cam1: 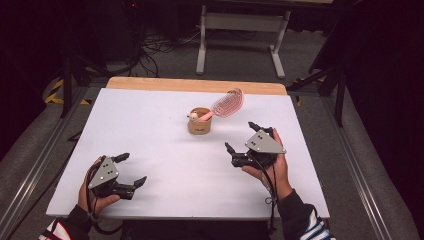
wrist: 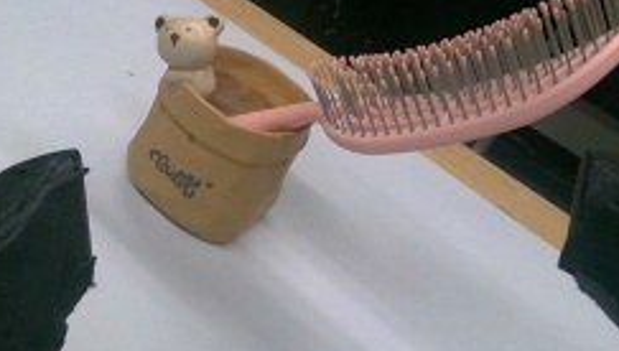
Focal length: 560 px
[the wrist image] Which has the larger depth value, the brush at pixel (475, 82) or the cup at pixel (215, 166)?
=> The cup.
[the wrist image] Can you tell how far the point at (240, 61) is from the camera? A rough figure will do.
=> ~30 cm.
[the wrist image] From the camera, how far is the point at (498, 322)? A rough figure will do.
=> ~33 cm.
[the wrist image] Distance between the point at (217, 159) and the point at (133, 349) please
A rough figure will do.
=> ~9 cm.
